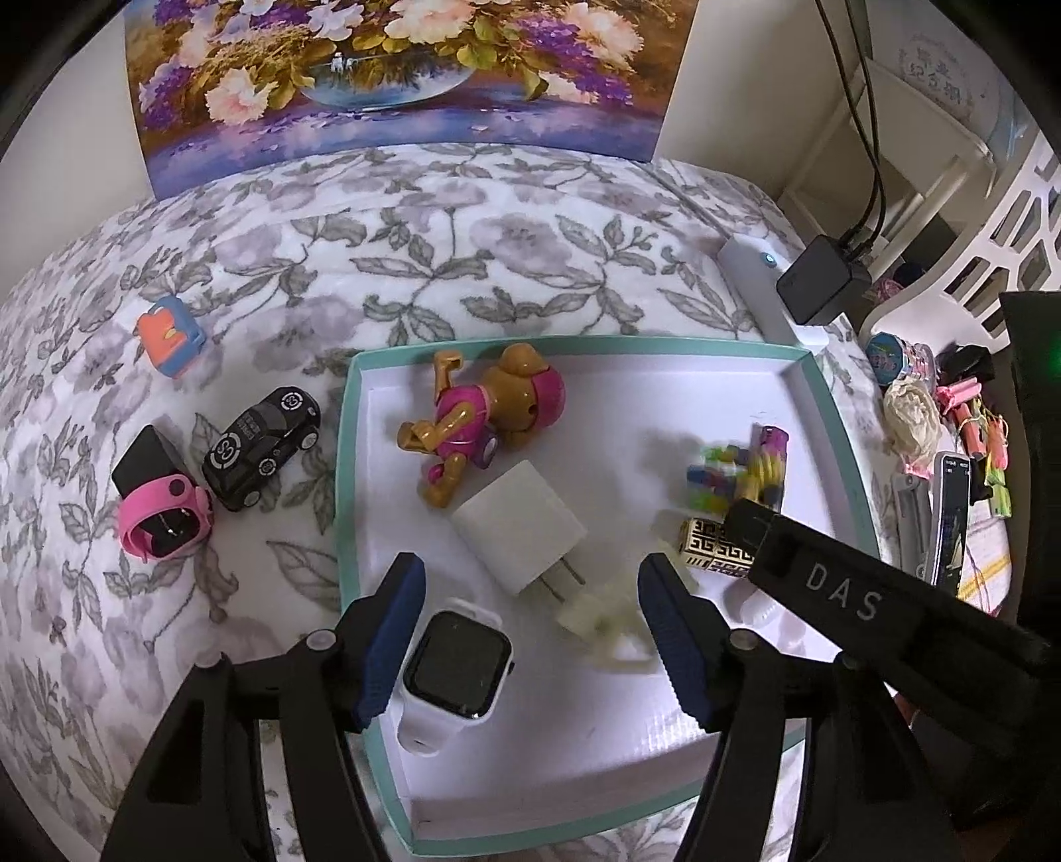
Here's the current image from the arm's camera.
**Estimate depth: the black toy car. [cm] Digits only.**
16.4

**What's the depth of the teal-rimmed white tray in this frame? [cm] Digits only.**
16.4

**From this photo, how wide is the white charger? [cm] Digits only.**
4.2

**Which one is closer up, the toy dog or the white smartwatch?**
white smartwatch

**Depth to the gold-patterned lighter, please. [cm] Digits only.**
17.6

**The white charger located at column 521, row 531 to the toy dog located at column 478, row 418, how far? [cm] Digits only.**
5.0

